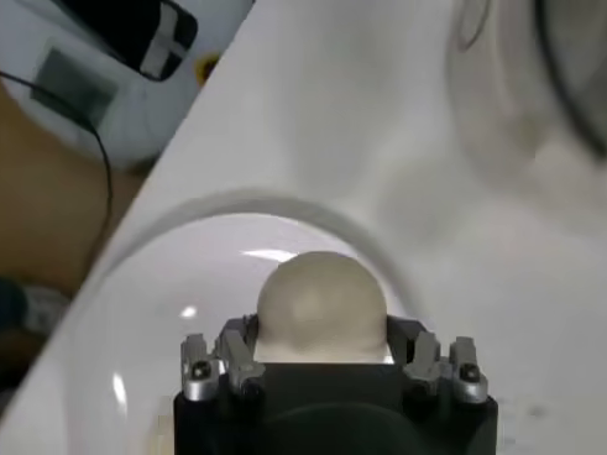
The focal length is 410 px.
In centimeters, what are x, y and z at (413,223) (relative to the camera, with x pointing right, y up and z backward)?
(11.0, 0.4, -40.6)

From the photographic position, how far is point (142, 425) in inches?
14.75

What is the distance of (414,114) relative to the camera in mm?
408

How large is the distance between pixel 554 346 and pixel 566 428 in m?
0.085

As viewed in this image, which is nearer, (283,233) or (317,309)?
(317,309)

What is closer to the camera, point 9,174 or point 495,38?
point 495,38

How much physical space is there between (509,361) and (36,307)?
1134mm

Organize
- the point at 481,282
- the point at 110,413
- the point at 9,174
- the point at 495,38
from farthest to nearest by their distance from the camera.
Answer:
the point at 9,174 → the point at 481,282 → the point at 110,413 → the point at 495,38

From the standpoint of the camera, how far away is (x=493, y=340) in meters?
0.409

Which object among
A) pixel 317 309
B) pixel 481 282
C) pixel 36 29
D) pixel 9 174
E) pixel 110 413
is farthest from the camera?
pixel 9 174

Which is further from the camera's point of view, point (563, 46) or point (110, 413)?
point (110, 413)

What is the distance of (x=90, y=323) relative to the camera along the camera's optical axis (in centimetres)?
35.9

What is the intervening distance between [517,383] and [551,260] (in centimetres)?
13.2

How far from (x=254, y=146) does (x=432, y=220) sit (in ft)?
0.630

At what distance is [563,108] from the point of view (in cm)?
26.1

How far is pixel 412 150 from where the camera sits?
0.407 meters

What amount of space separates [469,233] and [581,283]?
5.20 inches

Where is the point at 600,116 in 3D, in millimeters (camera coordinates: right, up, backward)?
(177, 66, -240)

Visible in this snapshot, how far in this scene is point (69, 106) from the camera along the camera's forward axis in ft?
2.935

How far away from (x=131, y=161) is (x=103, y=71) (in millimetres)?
203

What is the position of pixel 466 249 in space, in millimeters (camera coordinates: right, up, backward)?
(165, -22, -409)

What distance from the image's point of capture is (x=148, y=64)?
34.51 inches

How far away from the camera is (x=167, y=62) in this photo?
0.887m
